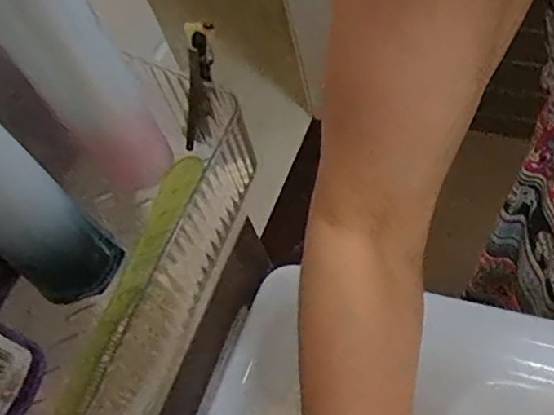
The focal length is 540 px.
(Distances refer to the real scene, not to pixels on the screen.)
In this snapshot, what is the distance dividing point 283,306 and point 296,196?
0.408 ft

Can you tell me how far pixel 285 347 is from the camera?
553 mm

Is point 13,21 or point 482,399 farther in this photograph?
point 482,399

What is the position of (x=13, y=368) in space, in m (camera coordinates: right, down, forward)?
(-0.116, 0.074, 0.256)

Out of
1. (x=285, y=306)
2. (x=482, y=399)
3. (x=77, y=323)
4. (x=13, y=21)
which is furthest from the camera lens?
(x=285, y=306)

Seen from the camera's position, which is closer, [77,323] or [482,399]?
[77,323]

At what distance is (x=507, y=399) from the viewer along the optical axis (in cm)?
48.0

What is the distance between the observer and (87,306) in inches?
11.49

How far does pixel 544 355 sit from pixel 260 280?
306 mm

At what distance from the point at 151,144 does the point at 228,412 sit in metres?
0.288

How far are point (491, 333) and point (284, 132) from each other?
11.75 inches

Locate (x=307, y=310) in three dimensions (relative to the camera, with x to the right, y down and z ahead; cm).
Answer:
(1.8, 6.2, 31.8)

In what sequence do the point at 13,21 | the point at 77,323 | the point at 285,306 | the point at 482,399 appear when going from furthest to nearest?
the point at 285,306, the point at 482,399, the point at 77,323, the point at 13,21

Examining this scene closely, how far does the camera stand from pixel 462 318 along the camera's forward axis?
1.648ft

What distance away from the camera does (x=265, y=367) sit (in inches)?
21.40

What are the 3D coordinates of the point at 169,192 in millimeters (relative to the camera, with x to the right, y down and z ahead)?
(-58, -7, 324)

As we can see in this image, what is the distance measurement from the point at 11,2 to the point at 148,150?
13.7 centimetres

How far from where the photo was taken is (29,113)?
1.067 ft

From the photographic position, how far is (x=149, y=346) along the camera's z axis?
26.4 centimetres

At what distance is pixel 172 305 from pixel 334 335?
0.089m

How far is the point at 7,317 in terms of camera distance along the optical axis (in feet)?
0.940

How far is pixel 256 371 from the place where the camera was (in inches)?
21.31
